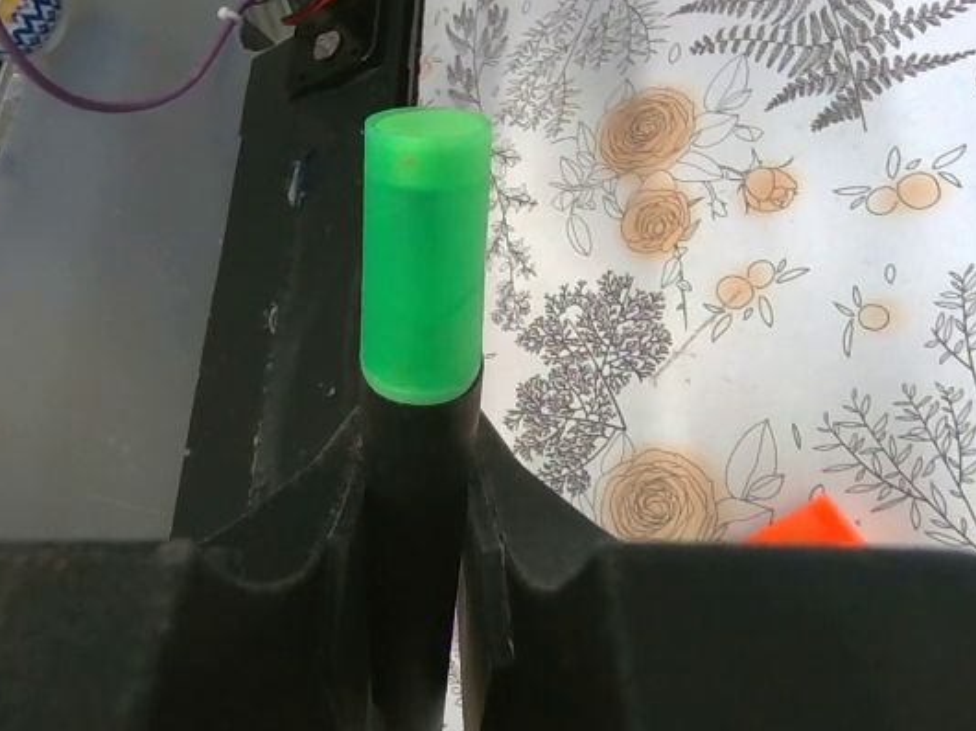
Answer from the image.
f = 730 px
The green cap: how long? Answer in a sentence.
The true length of the green cap, not its pixel size, is 3.6 cm.
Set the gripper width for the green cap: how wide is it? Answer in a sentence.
The width across the green cap works out to 1.5 cm.
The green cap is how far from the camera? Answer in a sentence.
The green cap sits 7.8 cm from the camera.
